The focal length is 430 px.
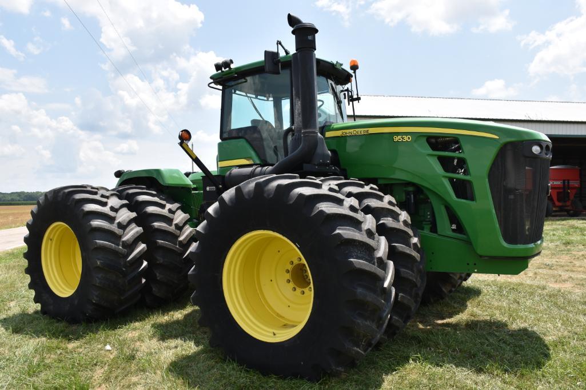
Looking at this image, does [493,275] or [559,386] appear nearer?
[559,386]

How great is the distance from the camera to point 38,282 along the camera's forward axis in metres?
4.86

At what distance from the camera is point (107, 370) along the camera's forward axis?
11.0 feet

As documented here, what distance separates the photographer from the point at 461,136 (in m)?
3.71

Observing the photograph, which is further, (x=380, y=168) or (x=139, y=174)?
(x=139, y=174)

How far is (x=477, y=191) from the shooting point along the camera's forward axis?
3.61 meters

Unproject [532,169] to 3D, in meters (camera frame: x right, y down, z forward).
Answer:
(2.01, -0.22, 3.62)

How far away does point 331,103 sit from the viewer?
5.03 metres

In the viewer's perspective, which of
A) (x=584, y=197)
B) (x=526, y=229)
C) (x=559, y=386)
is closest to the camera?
(x=559, y=386)

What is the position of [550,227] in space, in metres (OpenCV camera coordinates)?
(7.98, 1.01, 13.34)

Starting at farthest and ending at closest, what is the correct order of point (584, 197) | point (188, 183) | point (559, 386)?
point (584, 197), point (188, 183), point (559, 386)

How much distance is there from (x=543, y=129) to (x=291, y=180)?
743 inches

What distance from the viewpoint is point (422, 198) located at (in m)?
4.09

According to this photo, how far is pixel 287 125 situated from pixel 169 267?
204 centimetres

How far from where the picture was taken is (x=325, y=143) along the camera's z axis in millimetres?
4453

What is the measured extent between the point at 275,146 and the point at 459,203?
2.02 meters

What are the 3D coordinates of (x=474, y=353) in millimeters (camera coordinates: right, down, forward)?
(1424, 1245, 3387)

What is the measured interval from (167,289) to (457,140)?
11.1ft

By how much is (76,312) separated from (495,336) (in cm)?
404

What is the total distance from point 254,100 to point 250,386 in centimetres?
310

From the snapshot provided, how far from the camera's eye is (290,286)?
3537mm

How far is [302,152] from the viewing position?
396 centimetres

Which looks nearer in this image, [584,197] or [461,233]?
[461,233]
